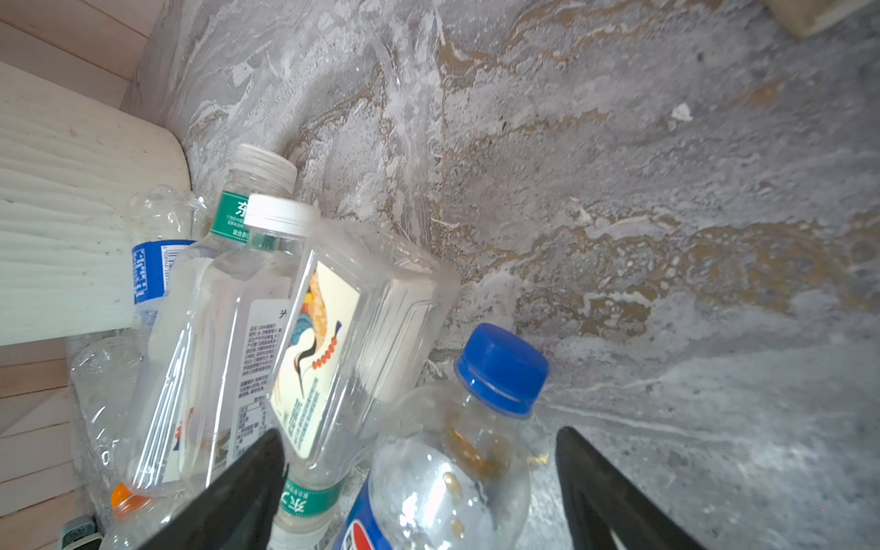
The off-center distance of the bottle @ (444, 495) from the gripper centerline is 1.0 centimetres to the right.
